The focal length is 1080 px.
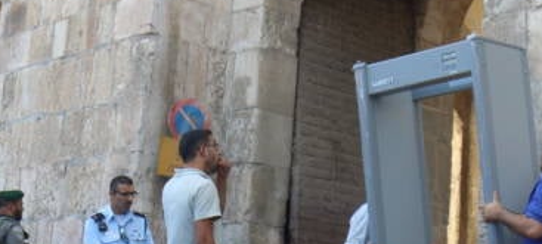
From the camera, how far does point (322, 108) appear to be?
9.43 meters

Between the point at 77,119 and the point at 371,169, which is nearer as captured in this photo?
the point at 371,169

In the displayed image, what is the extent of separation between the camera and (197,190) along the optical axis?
5.21 metres

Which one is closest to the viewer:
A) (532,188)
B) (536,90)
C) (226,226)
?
(532,188)

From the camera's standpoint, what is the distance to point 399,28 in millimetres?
10344

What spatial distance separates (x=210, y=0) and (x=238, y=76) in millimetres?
712

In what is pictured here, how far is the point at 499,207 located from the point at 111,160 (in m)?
5.10

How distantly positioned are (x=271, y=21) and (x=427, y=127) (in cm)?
200

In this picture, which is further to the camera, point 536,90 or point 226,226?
point 226,226

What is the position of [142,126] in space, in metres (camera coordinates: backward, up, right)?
(-8.90, -0.04, -1.02)

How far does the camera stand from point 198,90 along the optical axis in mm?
9185

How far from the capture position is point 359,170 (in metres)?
9.69

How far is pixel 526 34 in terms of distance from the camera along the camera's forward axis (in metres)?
6.13

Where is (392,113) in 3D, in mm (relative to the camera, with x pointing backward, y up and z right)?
(-5309, 44, 594)

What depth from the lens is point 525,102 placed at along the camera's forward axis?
16.2 feet

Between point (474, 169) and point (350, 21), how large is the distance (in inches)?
103

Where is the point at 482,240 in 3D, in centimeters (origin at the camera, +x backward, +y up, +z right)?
(-625, -69, 123)

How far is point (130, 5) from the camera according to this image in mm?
9348

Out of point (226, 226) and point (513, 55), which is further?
point (226, 226)

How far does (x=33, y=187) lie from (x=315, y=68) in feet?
9.08

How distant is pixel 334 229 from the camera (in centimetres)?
932

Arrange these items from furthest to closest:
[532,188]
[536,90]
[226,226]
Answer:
[226,226], [536,90], [532,188]

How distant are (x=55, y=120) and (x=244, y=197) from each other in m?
2.17
